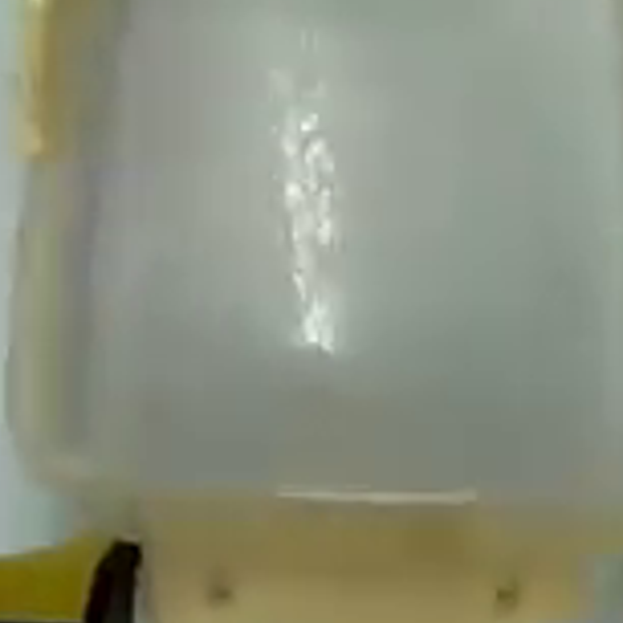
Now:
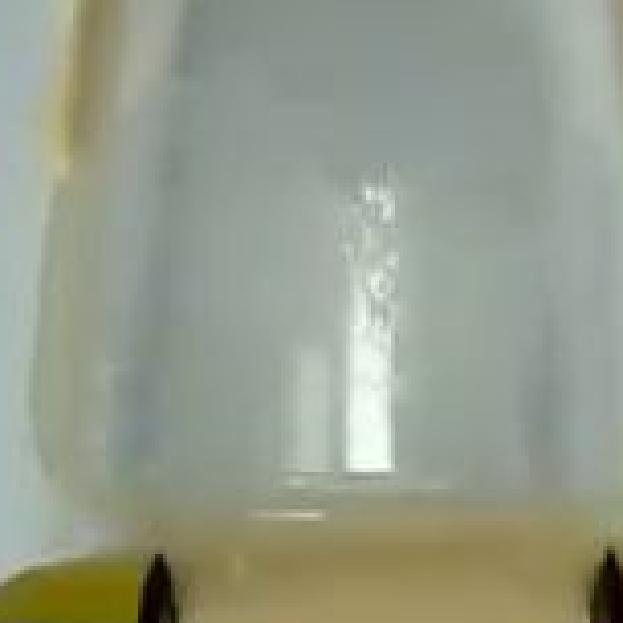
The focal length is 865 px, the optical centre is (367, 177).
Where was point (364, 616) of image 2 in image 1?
moved
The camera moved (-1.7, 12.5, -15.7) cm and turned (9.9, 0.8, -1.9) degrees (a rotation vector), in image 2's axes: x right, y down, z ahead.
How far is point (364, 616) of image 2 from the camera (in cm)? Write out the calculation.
Match in image 1: it moved, so can't triangulate
Depth by eye: about 11.1 cm
